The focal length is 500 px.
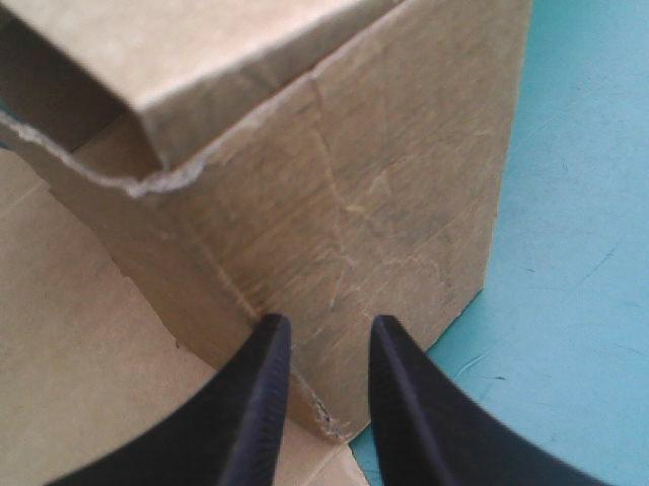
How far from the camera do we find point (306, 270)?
0.122 meters

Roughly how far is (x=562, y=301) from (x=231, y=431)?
20.5 cm

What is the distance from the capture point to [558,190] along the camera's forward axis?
262 millimetres

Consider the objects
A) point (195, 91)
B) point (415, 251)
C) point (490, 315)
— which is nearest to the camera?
point (195, 91)

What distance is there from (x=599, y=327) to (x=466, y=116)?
14.6 centimetres

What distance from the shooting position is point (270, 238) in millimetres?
105

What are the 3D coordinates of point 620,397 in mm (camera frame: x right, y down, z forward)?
(124, 75, 211)

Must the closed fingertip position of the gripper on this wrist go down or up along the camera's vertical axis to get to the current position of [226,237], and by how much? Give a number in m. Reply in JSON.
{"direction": "up", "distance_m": 0.029}

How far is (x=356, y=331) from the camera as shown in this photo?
16.3 cm

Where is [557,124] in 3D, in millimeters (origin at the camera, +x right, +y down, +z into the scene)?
(130, -53, 282)

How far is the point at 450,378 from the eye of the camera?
228 millimetres

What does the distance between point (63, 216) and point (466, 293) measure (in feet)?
0.842

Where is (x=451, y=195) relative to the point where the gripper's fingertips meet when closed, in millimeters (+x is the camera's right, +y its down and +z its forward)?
(39, -40, 35)

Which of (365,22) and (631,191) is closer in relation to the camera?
(365,22)

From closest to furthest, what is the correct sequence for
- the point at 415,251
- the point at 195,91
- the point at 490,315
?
the point at 195,91 → the point at 415,251 → the point at 490,315

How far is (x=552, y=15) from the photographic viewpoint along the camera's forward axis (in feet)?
1.052

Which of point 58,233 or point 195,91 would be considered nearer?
point 195,91

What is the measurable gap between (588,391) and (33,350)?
0.934ft

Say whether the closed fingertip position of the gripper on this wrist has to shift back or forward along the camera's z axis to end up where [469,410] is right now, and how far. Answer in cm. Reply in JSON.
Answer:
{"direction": "back", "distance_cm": 4.3}

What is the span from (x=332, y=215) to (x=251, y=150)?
0.111ft

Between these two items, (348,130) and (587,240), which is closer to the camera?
(348,130)

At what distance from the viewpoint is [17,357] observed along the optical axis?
286 mm

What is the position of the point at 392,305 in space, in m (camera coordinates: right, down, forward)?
(0.024, 0.030, 0.173)

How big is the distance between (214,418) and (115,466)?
0.016 metres

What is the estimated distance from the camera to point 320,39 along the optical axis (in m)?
0.086

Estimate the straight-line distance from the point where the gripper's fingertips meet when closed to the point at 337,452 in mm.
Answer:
121

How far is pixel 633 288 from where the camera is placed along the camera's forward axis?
0.231 meters
